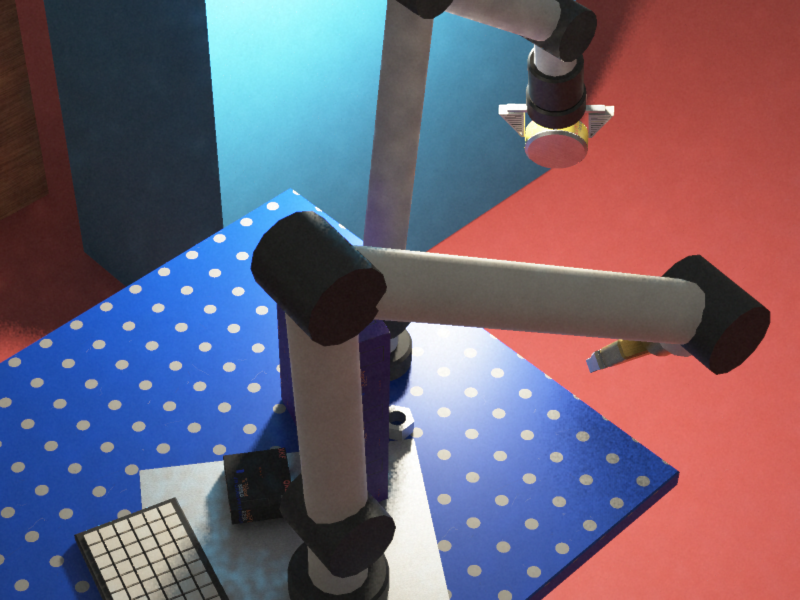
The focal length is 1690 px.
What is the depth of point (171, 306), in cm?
231.6
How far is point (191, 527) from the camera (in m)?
2.036
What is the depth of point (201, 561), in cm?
199.9
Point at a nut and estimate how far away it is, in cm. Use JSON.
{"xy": [403, 418], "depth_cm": 216.8}
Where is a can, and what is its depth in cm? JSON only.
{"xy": [556, 145], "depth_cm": 226.9}
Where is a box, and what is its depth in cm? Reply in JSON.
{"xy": [256, 484], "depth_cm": 206.5}
